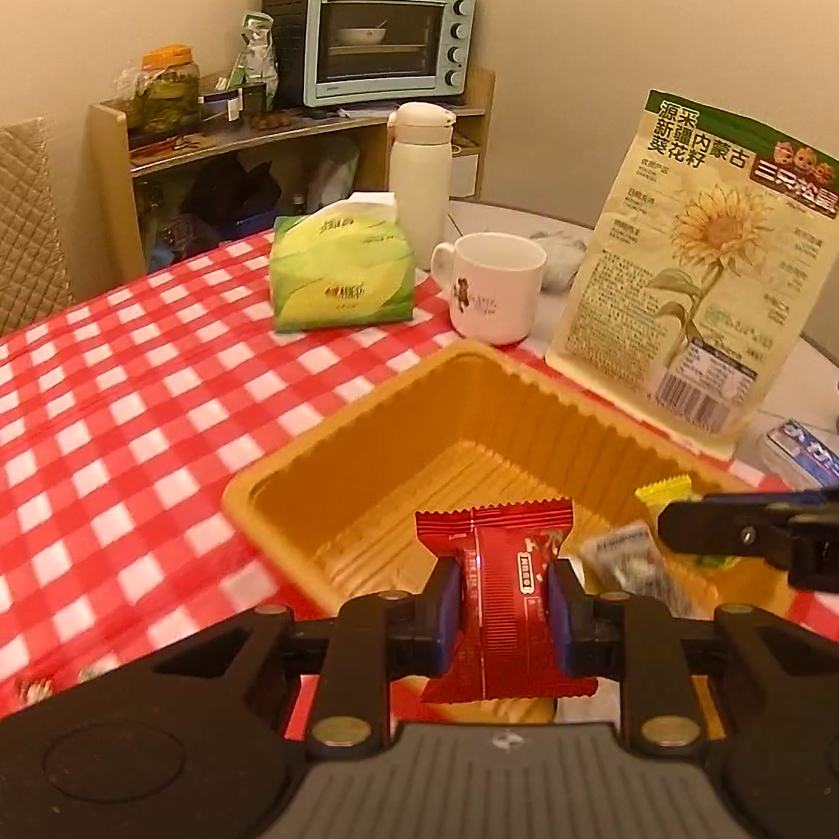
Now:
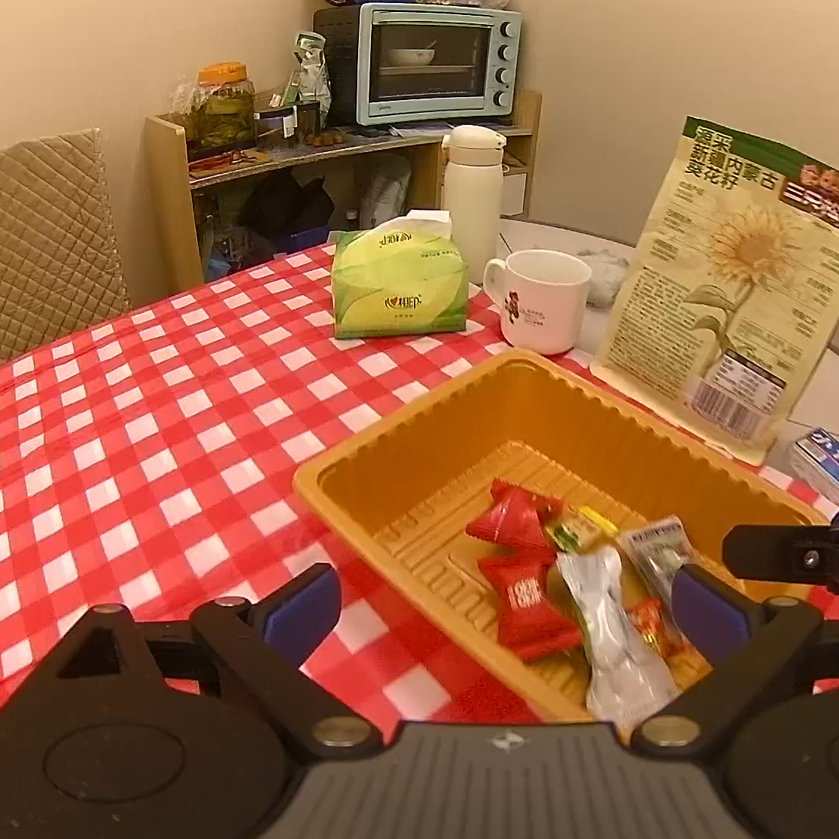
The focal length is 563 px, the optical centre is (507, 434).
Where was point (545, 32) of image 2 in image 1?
[499, 10]
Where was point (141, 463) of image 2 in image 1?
[73, 477]
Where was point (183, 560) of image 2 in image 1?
[115, 585]
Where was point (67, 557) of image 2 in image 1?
[0, 583]
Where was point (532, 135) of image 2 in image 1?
[485, 115]
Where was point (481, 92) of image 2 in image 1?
[432, 71]
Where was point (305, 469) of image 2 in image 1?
[237, 483]
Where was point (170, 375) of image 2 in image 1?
[103, 377]
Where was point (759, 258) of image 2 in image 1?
[728, 240]
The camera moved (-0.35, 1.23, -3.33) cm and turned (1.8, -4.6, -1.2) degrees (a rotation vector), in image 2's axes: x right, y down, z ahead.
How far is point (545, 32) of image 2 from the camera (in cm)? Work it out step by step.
In image 1: (499, 10)
Lens distortion: too large to triangulate
Estimated depth: about 115.2 cm
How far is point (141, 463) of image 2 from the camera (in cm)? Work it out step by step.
In image 1: (73, 477)
Lens distortion: too large to triangulate
Estimated depth: about 38.9 cm
